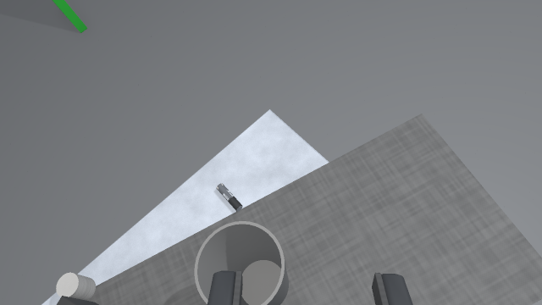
Guess how far the cup at (x=247, y=257) is from the lens. Measure in centimetres. Just the number. 47
What is the depth value of the battery at (x=229, y=196) (centimetres)? Just the number. 52
Estimate how far from the lens the cylinder at (x=75, y=286) is. Measure in centimetres. Just the number. 48
Give the depth of pixel (x=144, y=80) relative to the camera. Measure in centimetres. Just the number. 185
What is the distance between the camera and pixel (x=301, y=150) (centimetres)? Just the number. 54
which is nearer, pixel (x=431, y=194) or pixel (x=8, y=246) pixel (x=431, y=194)
Say whether pixel (x=245, y=143) is located less than 40 cm from the camera that shot this. No.
